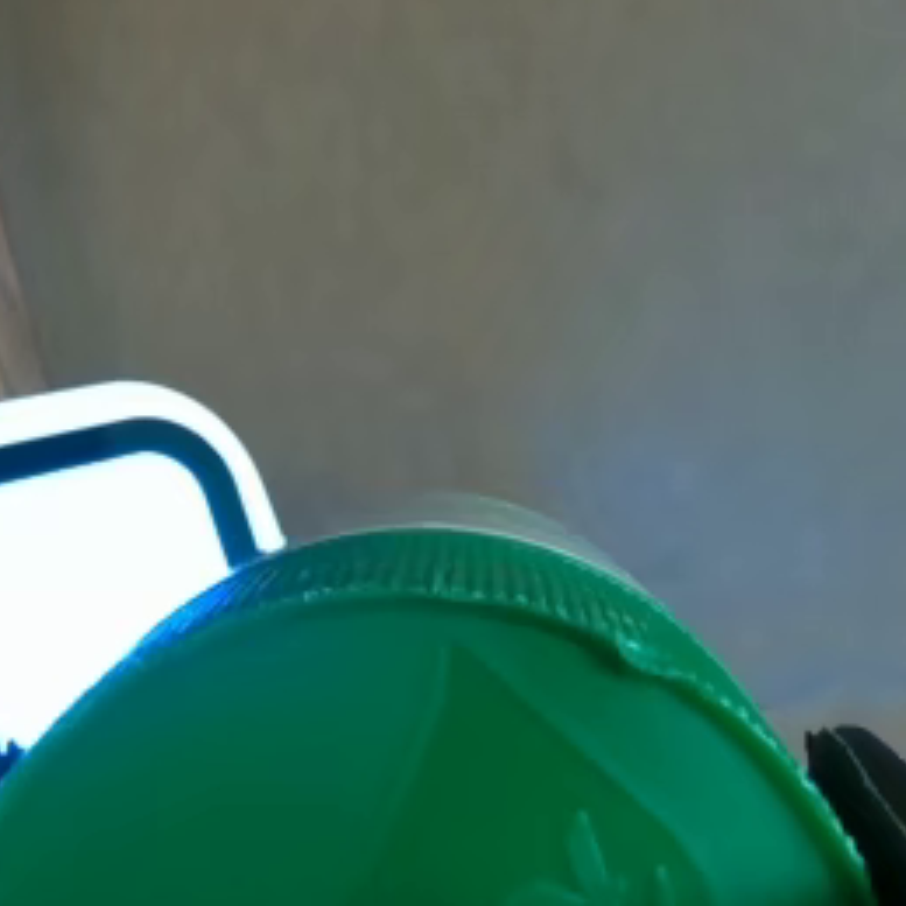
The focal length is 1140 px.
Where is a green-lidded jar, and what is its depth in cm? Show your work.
Position in the image: (425, 788)
Edge pixels: (15, 769), (795, 769)
Span in pixels = 795 - 15 = 780 px
Physical span ~ 4.9 cm
Depth = focal length * physical span / span in pixels = 1140 * 4.9 / 780 = 7.2 cm
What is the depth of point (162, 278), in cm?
29.0
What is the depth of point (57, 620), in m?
0.17
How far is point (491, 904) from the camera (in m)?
0.07
